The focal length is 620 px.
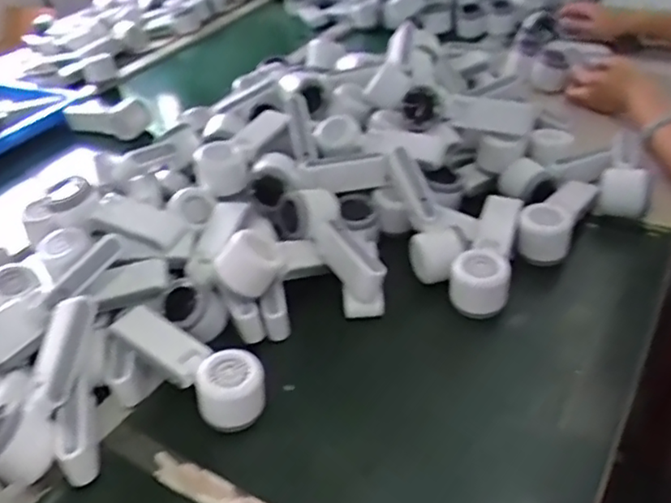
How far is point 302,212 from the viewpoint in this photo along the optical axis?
27.96 inches

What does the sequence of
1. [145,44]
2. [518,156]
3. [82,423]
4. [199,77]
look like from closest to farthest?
1. [82,423]
2. [518,156]
3. [145,44]
4. [199,77]

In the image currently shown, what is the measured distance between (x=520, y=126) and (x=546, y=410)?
0.38 meters

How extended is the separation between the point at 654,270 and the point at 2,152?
3.371 ft

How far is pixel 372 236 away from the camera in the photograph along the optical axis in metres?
0.74

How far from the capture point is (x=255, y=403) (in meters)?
0.57

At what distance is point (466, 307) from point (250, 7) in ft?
4.18

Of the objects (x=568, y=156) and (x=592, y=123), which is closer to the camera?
(x=568, y=156)

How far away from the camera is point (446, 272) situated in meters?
0.70

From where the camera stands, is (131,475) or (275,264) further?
(275,264)

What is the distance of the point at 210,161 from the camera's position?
2.424ft

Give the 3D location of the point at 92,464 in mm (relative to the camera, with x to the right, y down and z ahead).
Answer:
(-211, 185, 541)

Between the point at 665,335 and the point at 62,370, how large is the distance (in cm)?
88.3

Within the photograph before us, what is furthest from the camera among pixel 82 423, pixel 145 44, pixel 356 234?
pixel 145 44

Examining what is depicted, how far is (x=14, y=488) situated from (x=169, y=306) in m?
0.21

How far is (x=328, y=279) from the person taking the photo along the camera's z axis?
68.7cm

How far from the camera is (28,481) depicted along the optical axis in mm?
541

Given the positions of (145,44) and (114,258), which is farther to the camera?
(145,44)

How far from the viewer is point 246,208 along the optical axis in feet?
2.30

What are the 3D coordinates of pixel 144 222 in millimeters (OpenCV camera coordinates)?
(-217, -33, 709)

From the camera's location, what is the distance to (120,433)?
1.917ft

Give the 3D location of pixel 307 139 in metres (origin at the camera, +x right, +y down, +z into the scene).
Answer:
(-0.035, -0.142, 0.788)

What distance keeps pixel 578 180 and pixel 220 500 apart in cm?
57.0
